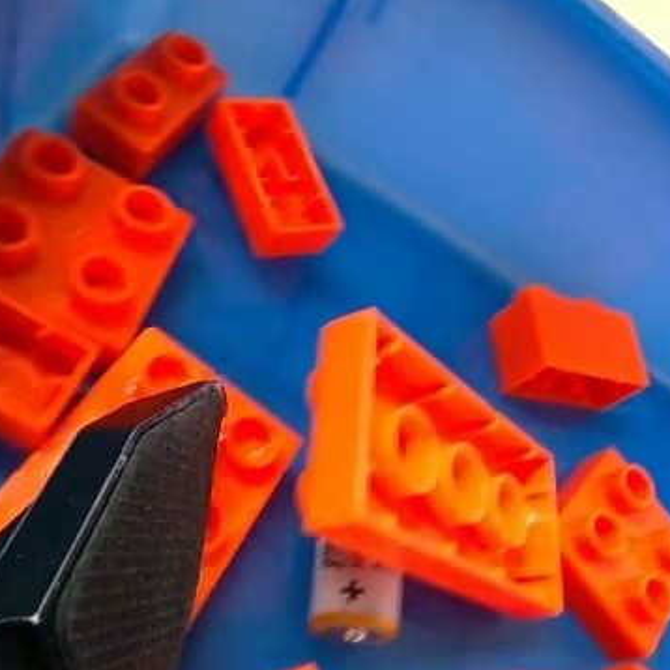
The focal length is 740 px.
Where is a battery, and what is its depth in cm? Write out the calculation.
Position in the image: (352, 599)
Endpoints: (313, 589), (400, 598)
Apparent span = √((400 − 313)² + (598 − 589)²) = 87 px
True span ≈ 1.5 cm
Depth = focal length × true span ÷ apparent span = 740 × 1.5 ÷ 87 = 12.8 cm
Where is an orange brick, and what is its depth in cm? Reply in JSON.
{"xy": [423, 472], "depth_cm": 11.9}
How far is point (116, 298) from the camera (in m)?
0.122
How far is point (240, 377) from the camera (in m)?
0.145
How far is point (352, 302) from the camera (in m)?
0.167
